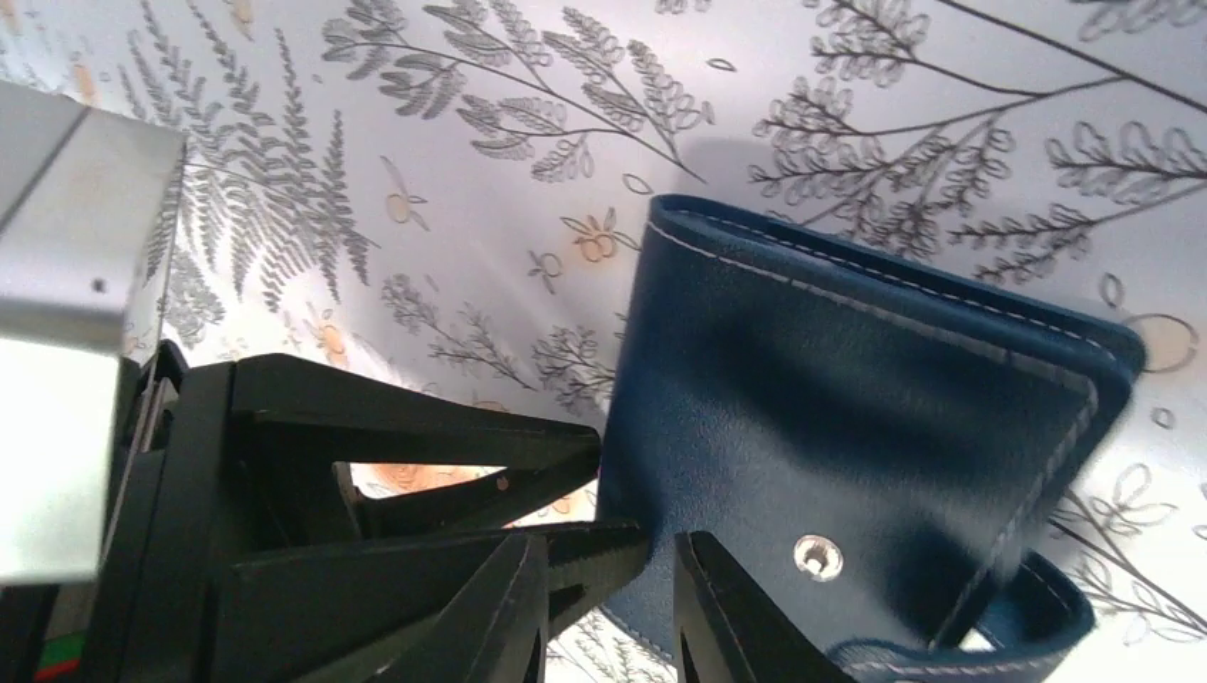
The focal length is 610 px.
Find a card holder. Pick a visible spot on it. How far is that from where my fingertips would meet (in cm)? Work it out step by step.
Where the fingertips would meet: at (618, 564), depth ≈ 9.5 cm
Card holder: at (868, 406), depth ≈ 9.6 cm
Ahead = object depth - fingertip depth = 9.6 - 9.5 = 0.1 cm
Right of the fingertips ≈ 4.0 cm
Down from the fingertips ≈ -2.5 cm
Total distance = √(ahead² + right² + down²) = √(0.1² + 4.0² + (-2.5)²) = 4.7 cm
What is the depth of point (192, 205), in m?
0.228
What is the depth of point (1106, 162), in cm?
8.1
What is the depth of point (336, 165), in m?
0.172
